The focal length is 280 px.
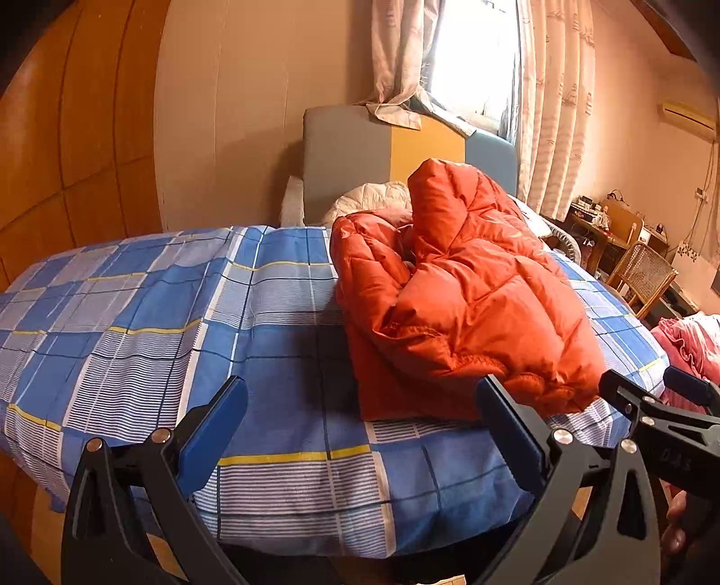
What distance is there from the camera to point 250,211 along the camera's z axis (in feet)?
4.62

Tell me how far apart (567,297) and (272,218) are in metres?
1.49

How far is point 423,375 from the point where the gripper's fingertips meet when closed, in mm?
64

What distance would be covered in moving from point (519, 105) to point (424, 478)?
1.71 metres

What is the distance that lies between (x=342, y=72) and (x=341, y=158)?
22.01 inches

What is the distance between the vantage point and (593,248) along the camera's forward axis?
1384mm

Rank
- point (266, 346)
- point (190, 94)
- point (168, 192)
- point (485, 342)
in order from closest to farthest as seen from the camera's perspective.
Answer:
1. point (485, 342)
2. point (266, 346)
3. point (190, 94)
4. point (168, 192)

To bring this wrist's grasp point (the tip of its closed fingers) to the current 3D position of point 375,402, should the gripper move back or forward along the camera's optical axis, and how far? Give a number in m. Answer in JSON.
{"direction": "forward", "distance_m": 0.085}

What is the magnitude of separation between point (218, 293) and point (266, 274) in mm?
81

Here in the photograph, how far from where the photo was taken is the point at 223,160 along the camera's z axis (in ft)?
4.02

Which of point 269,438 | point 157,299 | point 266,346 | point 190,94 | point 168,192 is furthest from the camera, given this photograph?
point 168,192

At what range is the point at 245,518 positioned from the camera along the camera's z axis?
135 millimetres

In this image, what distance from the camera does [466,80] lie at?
1148mm

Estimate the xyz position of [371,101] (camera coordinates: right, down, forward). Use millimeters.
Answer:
(60, -932, 1052)

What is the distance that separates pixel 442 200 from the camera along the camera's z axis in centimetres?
25.1

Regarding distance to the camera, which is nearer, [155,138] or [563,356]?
[563,356]

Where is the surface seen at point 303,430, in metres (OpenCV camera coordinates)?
(-0.045, 0.103, 0.203)

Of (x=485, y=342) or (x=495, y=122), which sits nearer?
(x=485, y=342)

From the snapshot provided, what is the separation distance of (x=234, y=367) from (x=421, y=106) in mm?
1351

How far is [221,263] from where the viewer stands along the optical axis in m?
0.40

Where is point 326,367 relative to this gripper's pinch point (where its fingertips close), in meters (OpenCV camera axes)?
(-0.031, 0.028, 0.132)

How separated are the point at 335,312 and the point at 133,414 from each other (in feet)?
0.84

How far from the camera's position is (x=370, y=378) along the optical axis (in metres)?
0.22

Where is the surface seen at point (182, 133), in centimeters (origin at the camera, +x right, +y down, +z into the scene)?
(-96.6, -92.0, 107.8)

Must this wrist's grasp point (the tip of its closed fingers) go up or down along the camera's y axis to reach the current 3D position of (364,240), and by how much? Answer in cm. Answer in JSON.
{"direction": "up", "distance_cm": 8.9}

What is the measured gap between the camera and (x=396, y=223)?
0.992 ft

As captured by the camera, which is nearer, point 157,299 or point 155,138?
point 157,299
